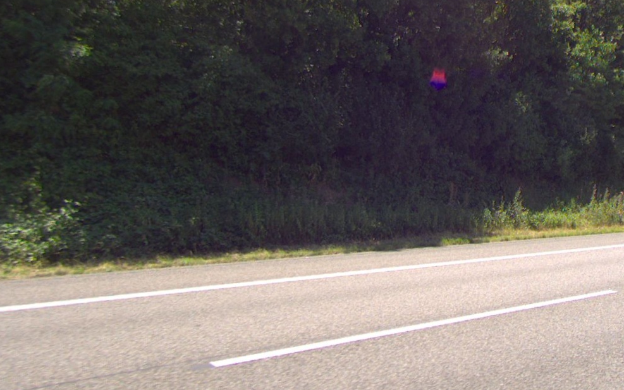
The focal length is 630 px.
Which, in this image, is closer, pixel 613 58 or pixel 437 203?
pixel 437 203

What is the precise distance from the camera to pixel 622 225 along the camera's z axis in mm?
21518

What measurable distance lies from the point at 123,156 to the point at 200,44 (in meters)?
3.41

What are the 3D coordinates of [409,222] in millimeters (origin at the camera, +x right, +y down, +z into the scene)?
(2841, 771, 18008)

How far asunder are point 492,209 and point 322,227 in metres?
6.61

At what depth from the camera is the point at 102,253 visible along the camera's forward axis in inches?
546

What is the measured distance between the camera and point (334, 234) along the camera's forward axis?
16456 millimetres

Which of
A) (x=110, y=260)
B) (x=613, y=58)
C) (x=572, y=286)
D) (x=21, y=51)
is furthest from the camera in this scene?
(x=613, y=58)

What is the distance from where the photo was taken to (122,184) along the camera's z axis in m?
16.2

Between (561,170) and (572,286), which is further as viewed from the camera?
(561,170)

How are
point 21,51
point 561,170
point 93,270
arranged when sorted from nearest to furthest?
point 93,270 < point 21,51 < point 561,170

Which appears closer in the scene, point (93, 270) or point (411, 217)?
point (93, 270)

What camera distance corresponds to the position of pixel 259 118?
18.7 meters

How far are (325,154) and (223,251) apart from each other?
5757mm

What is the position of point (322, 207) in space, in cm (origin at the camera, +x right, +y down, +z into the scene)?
(31, 31, 1660)

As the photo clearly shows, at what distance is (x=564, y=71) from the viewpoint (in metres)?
26.3

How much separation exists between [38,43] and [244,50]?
687 centimetres

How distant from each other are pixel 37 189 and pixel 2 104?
2.85 meters

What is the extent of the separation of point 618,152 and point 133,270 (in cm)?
2253

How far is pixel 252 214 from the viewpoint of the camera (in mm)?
15770

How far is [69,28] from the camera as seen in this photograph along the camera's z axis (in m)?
17.6

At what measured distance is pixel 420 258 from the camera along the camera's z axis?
12.5m

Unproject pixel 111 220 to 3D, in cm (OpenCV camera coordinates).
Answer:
(-429, 53, 1475)
